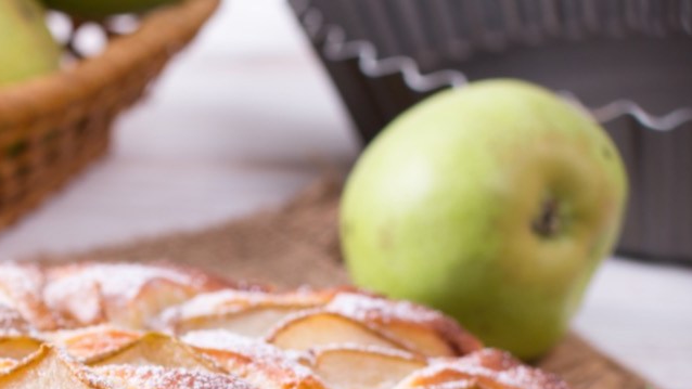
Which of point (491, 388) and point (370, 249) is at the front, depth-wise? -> point (491, 388)
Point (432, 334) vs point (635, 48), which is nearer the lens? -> point (432, 334)
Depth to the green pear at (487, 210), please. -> 60 cm
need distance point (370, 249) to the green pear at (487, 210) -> 4 cm
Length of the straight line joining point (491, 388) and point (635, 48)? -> 30 cm
